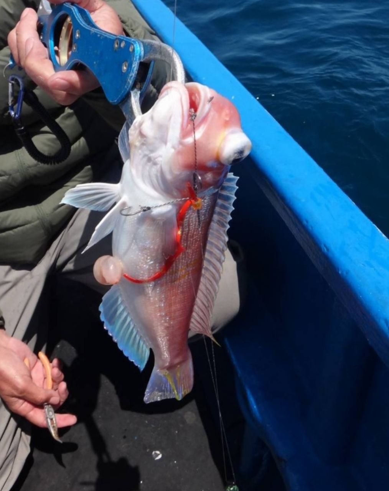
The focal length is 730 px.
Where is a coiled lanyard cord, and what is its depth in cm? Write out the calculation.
Position in the image: (43, 116)
Opposite edges: (8, 79), (59, 162)
Apparent size = √((59 − 8)² + (162 − 79)²) = 97 px
Real size ≈ 12.2 cm
Depth = focal length × real size ÷ apparent size = 730 × 12.2 ÷ 97 = 91.8 cm
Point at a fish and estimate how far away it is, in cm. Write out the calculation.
Position in the image: (167, 229)
Opposite edges: (145, 401), (187, 84)
Apparent size = √((187 − 145)² + (401 − 84)²) = 320 px
Real size ≈ 37.0 cm
Depth = focal length × real size ÷ apparent size = 730 × 37.0 ÷ 320 = 84.4 cm
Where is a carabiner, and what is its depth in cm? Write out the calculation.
Position in the image: (12, 96)
Opposite edges: (15, 75), (15, 121)
Apparent size = 121 − 75 = 46 px
Real size ≈ 5.6 cm
Depth = focal length × real size ÷ apparent size = 730 × 5.6 ÷ 46 = 88.9 cm
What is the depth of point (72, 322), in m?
1.348
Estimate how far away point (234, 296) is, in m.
1.068
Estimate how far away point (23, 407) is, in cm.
100.1
